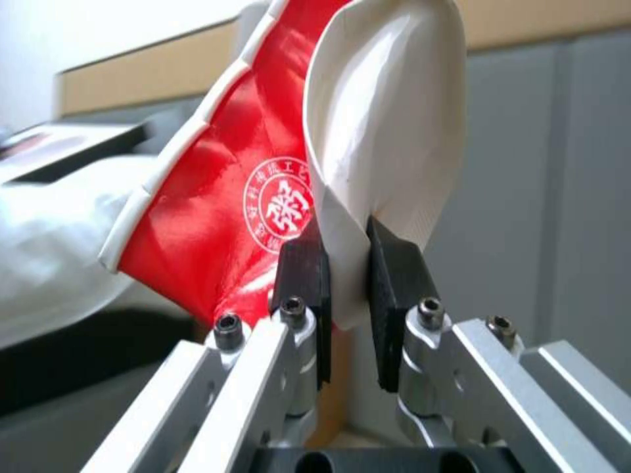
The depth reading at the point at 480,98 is 66.9 centimeters.
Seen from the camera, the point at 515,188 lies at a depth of 65.5 centimeters.
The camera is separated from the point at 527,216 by 65.2 centimeters.
